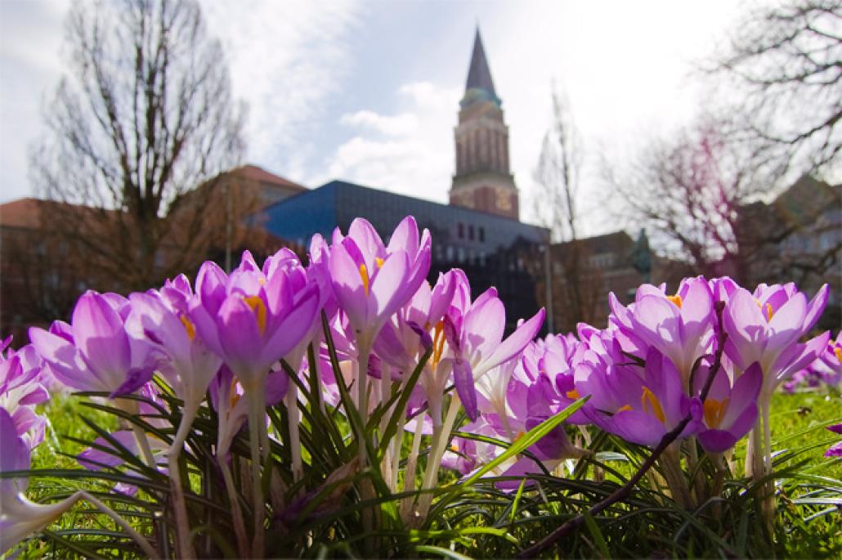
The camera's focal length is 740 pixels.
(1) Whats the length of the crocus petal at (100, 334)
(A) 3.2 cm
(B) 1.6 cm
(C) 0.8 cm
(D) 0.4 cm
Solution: (A) 3.2 cm
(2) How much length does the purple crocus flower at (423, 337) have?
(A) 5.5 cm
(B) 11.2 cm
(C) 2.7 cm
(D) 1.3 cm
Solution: (A) 5.5 cm
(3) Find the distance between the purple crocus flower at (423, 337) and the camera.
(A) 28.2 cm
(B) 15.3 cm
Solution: (A) 28.2 cm
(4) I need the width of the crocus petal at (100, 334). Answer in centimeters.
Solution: 1.9 cm
